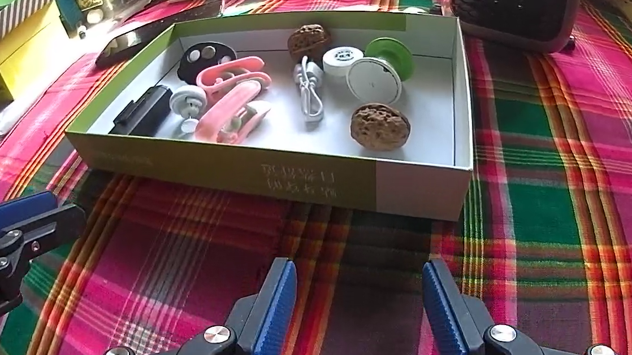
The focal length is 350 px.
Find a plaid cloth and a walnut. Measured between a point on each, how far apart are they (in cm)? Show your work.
Plaid cloth: pixel (611, 223), depth ≈ 14.7 cm
Walnut: pixel (379, 126), depth ≈ 17.4 cm
Offset across the image ≈ 13.3 cm
Depth offset = 17.4 − 14.7 = 2.7 cm
Total distance = √(offset across the image² + depth offset²) = √(13.3² + 2.7²) = 13.6 cm
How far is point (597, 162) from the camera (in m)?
0.174
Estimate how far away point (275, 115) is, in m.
0.212
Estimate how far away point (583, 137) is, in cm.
18.9
